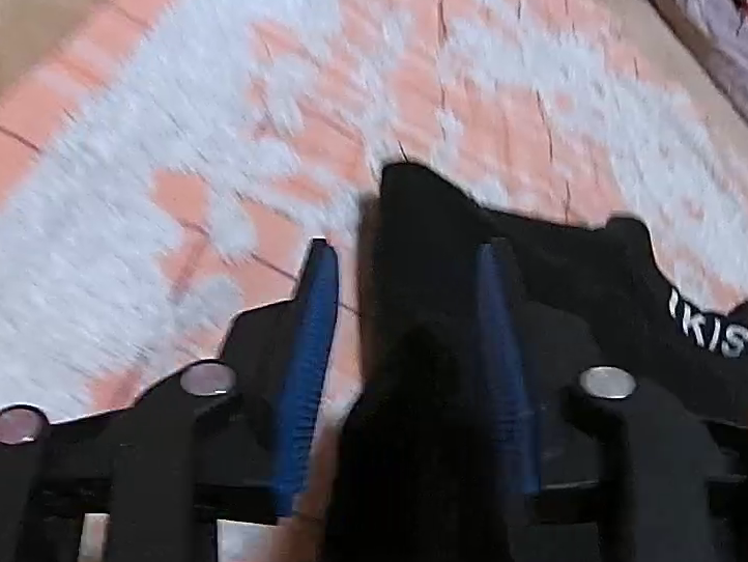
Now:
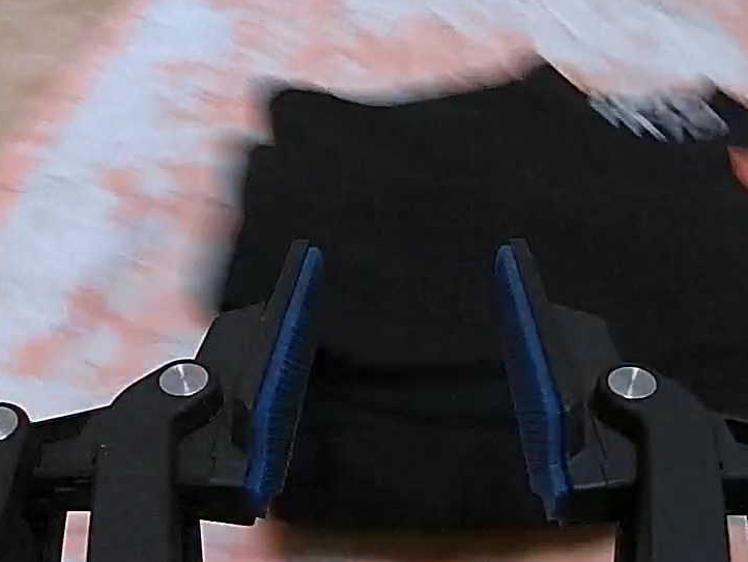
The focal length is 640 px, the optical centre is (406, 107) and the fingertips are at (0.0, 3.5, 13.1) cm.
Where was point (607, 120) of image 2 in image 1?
[670, 312]
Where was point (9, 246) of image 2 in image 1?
[13, 252]
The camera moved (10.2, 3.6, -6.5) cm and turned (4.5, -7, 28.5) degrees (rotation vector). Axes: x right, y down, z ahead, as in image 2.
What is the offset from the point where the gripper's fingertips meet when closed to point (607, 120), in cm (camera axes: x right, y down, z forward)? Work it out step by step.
Same point in image 1: (670, 312)
Lens distortion: too large to triangulate
Depth by eye: about 33.5 cm
Right of the camera: about 10.9 cm
Down from the camera: about 0.7 cm
Offset = (right, down, depth) - fingertips = (10.9, 0.7, 33.5) - (0.0, 3.5, 13.1) = (10.9, -2.8, 20.4) cm
Between the fingers? no
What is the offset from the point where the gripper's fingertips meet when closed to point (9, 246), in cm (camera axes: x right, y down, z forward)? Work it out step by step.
Same point in image 1: (13, 252)
Lens distortion: too large to triangulate
Depth by eye: about 21.4 cm
Right of the camera: about -15.8 cm
Down from the camera: about 5.5 cm
Offset = (right, down, depth) - fingertips = (-15.8, 5.5, 21.4) - (0.0, 3.5, 13.1) = (-15.8, 2.0, 8.3) cm
Between the fingers? no
